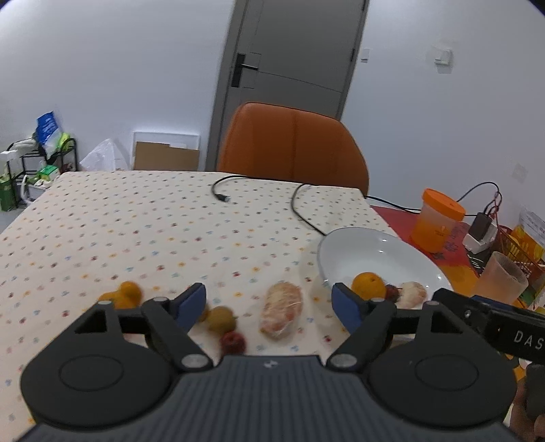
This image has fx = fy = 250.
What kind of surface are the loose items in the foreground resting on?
They are resting on a table with a light cover that has a scattered brown print.

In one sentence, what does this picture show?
It shows a gripper's view of a table with small fruit-like items and a white bowl, in a room with a chair and a door.

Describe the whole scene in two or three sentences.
A table with a light, brown-printed cover holds several small, round, fruit-like items, a pinkish oblong item and a white bowl with more items in it. An orange-brown chair back stands at the far side of the table, with a closed grey door and pale walls behind it. Black gripper parts fill the bottom of the view.

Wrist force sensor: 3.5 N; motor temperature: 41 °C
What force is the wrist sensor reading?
3.5 N

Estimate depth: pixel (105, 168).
1.254m

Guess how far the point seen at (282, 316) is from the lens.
0.221m

